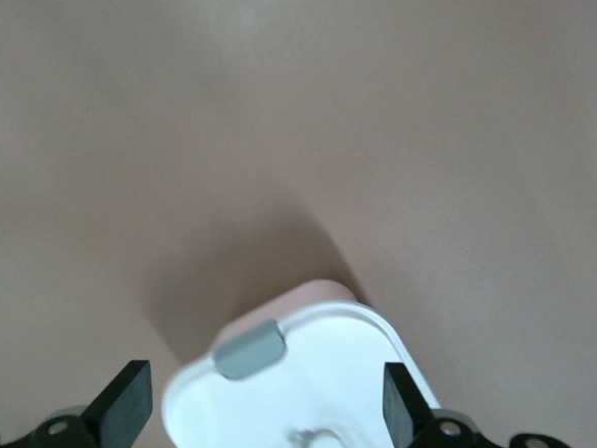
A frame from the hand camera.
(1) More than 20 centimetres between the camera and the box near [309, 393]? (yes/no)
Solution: yes
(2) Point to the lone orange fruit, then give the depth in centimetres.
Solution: I can't see the lone orange fruit here.
